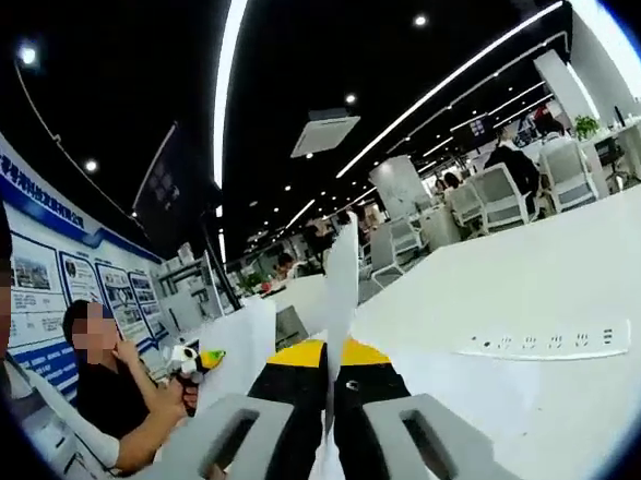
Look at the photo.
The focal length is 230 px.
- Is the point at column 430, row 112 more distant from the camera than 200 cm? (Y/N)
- Y
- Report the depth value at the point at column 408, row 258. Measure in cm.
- Approx. 324.5 cm
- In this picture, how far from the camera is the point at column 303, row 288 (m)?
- Approx. 2.158 m
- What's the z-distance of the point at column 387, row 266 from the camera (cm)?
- Approx. 211.0 cm
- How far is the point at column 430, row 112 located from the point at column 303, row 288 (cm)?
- Approx. 491.9 cm
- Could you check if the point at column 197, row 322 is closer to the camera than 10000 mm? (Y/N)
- Y
